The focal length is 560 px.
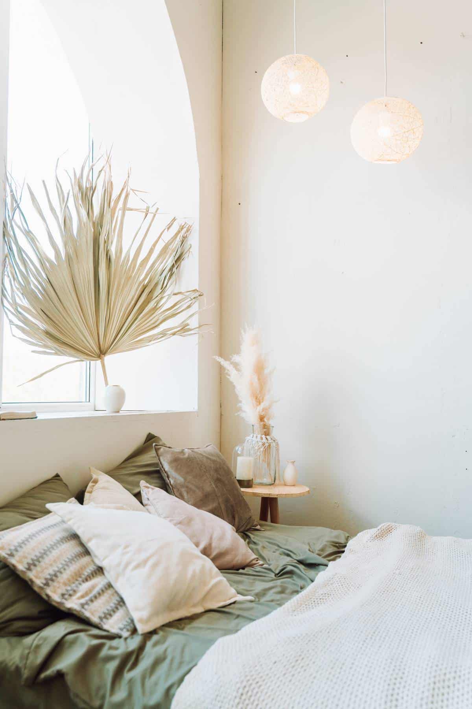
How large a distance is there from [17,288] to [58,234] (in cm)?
63

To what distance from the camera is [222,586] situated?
1.56 m

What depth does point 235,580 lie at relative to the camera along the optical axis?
177 centimetres

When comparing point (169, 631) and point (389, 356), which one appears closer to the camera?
point (169, 631)

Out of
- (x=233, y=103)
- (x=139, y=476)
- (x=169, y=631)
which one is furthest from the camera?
(x=233, y=103)

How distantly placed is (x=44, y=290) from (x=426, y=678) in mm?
1904

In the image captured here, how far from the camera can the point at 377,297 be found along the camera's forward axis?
10.1 ft

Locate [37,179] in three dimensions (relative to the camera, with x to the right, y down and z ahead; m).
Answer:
(-0.94, -0.83, 2.67)

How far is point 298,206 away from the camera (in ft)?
10.8

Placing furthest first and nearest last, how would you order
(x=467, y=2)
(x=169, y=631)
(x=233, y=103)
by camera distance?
1. (x=233, y=103)
2. (x=467, y=2)
3. (x=169, y=631)

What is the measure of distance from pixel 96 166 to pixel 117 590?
242cm

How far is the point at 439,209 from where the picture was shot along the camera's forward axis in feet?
9.66

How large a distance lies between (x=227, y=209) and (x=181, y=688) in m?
2.87

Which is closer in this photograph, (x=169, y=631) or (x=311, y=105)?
(x=169, y=631)

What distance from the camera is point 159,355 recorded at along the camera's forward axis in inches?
124

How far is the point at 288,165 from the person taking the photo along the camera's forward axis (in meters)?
3.33

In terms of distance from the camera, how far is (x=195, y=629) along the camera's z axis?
4.46 ft

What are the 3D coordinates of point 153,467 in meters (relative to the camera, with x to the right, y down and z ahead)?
(-0.33, 0.45, 2.27)

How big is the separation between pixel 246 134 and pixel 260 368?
4.96 feet

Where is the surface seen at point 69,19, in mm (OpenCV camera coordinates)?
(-813, -1630, 2742)

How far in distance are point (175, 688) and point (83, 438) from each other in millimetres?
1134

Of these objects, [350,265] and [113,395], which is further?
[350,265]

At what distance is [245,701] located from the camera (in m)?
1.02
